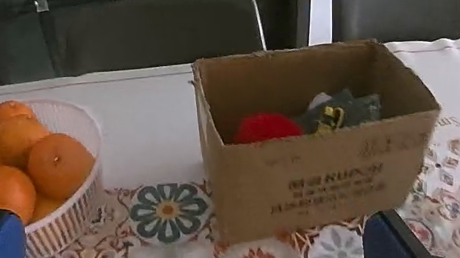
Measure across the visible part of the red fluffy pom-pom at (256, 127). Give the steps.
Physical size ≈ 6.8 cm
Edges: (236, 131), (295, 122)
Size in the image = √((295 − 236)² + (131 − 122)²) = 60 px
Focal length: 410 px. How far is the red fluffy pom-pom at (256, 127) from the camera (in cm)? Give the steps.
Distance from the camera = focal length × physical size ÷ size in the image = 410 × 6.8 ÷ 60 = 46.5 cm
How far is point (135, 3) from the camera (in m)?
0.75
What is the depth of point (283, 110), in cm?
51.2
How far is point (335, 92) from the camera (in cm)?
50.7
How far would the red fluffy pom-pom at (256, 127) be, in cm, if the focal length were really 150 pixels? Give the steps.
Distance from the camera = focal length × physical size ÷ size in the image = 150 × 6.8 ÷ 60 = 17.0 cm
